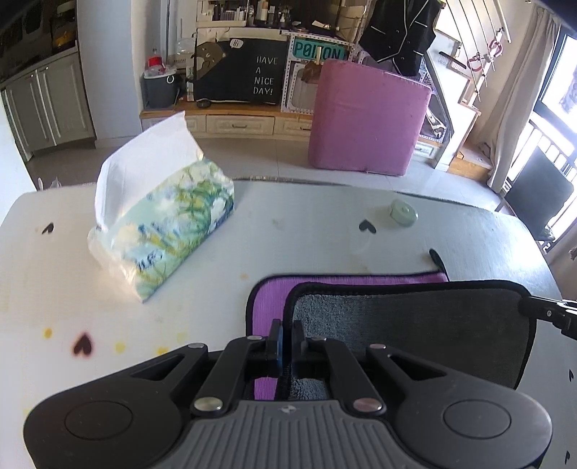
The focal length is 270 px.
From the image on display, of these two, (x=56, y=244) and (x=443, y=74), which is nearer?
(x=56, y=244)

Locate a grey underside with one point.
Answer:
[415, 331]

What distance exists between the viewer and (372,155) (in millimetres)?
1653

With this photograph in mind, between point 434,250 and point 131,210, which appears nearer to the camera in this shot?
point 131,210

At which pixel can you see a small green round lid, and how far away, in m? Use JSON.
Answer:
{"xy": [403, 212], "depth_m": 0.400}

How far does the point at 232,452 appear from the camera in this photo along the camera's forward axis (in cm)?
4.4

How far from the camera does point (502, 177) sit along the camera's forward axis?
1.96 m

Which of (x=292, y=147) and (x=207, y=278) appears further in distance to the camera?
(x=292, y=147)

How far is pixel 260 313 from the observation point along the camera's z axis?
0.920ft

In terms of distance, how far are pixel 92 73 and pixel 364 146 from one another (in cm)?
197.5

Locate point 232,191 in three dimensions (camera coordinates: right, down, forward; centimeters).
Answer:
(-6.9, -9.0, 32.7)

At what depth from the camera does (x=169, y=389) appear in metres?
0.06

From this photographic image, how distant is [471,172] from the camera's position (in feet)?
6.74

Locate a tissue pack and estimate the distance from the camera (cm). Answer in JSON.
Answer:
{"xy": [162, 230], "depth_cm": 25.0}

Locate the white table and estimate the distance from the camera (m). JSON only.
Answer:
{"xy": [307, 217], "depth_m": 0.379}

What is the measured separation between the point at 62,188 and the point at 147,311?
0.33m

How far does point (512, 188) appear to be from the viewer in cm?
124.3

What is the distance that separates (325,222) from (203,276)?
0.18 meters

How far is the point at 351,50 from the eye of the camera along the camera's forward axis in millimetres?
1280

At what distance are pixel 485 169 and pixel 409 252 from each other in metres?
2.60

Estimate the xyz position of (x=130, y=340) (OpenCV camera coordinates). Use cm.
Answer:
(-16.5, 8.2, 24.2)
